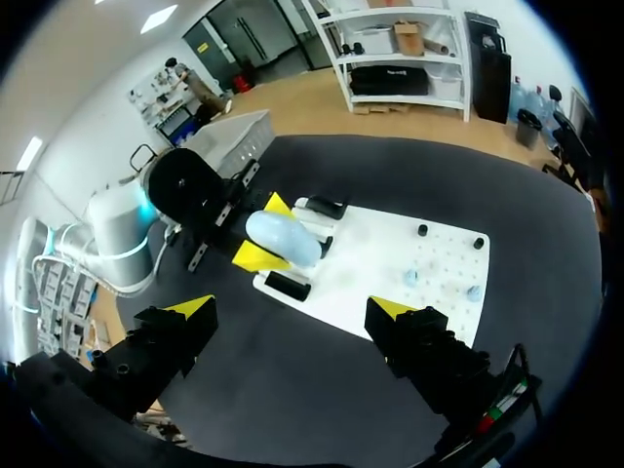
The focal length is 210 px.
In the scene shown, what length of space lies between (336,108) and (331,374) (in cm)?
219.0

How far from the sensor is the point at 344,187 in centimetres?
31.9

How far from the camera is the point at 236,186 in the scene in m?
0.202

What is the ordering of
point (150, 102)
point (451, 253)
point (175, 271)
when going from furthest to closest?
point (150, 102) > point (175, 271) > point (451, 253)

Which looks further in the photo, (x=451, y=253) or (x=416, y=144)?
(x=416, y=144)

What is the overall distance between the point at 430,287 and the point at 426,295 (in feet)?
0.036

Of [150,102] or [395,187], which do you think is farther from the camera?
[150,102]

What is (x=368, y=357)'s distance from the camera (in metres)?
0.184

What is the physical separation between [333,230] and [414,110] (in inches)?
72.79

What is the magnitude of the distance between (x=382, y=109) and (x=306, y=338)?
1.934 m

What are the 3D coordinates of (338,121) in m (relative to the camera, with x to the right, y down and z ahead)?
(0.370, -0.985, 1.711)

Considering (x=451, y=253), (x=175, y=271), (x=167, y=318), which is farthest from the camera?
(x=175, y=271)

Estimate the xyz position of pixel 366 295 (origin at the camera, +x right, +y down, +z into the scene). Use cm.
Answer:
(7.7, 7.8, 21.8)

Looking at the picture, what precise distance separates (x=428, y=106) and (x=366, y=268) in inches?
78.24

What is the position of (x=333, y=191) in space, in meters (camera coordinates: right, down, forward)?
(0.056, -0.057, 0.323)

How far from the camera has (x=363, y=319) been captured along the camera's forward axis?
206 mm

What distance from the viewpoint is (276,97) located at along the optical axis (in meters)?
2.639

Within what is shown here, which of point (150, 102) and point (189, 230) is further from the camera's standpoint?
point (150, 102)

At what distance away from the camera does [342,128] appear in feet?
5.354

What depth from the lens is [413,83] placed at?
122.6cm

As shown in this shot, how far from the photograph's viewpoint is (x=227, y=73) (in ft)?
10.774

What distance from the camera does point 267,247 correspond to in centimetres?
13.6

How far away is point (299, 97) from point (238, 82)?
2093 millimetres
